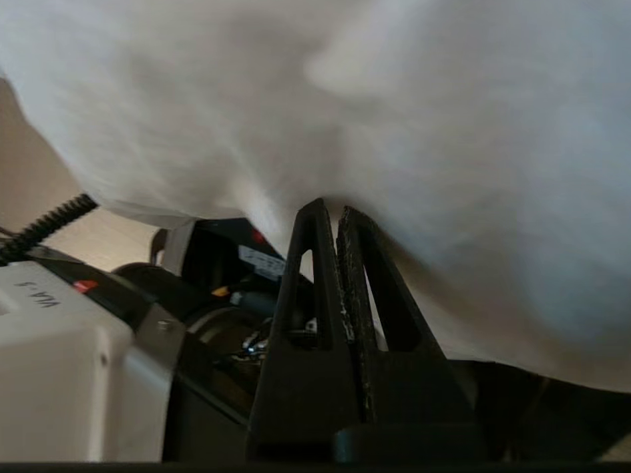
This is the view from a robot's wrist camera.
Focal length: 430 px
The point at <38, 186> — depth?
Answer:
1554 mm.
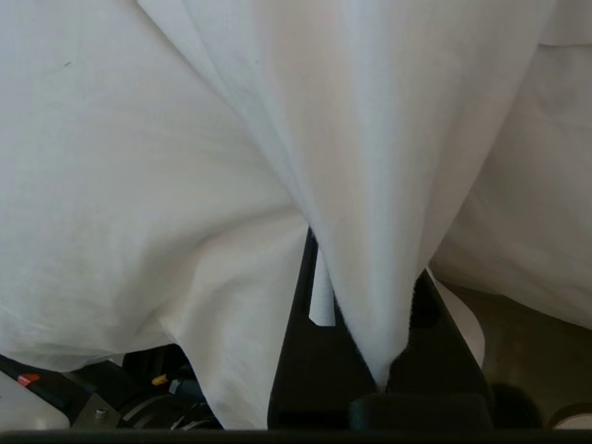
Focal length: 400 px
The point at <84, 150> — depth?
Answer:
194 mm.
